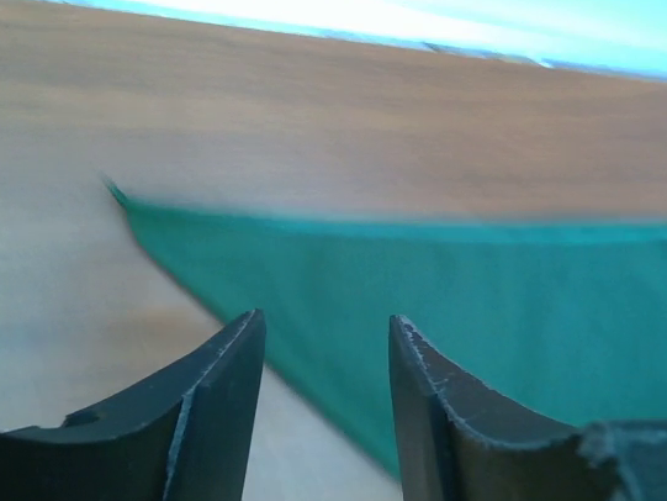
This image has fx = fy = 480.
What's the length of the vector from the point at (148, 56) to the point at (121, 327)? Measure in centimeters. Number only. 13.8
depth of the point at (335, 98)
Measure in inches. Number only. 11.2
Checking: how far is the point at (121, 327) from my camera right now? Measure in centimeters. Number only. 23.4
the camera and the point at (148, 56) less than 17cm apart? No
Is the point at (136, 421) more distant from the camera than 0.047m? Yes
